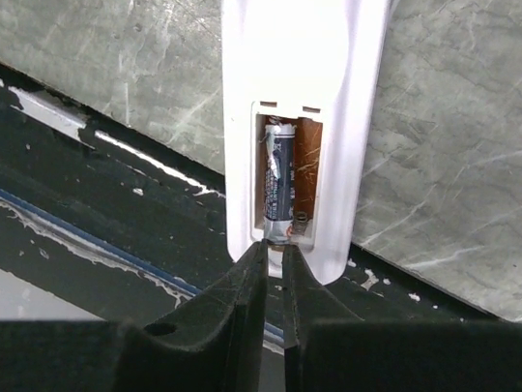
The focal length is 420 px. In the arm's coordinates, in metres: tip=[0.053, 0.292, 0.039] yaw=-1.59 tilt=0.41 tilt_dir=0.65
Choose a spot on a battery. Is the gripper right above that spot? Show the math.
Battery: at (278, 186)
Spot straight below the gripper: (295, 207)
Gap right in the image ≈ 0.001 m
Gap up in the image ≈ 0.024 m
Image right, in the arm's axes = (cos(yaw), sin(yaw)) = (cos(-1.59), sin(-1.59)) = (-0.019, -1.000)
Image up, in the arm's axes = (-sin(yaw), cos(yaw)) = (1.000, -0.019)
Move = gap right × image right + gap up × image up = 0.001 × (-0.019, -1.000) + 0.024 × (1.000, -0.019) = (0.024, -0.001) m
Goal = tip + move = (0.053, 0.292) + (0.024, -0.001) = (0.077, 0.291) m
Length of the move = √(0.024² + (-0.001)²) = 0.024 m
Lined up (within 0.02 m)? 0.024 ≥ 0.02, so no
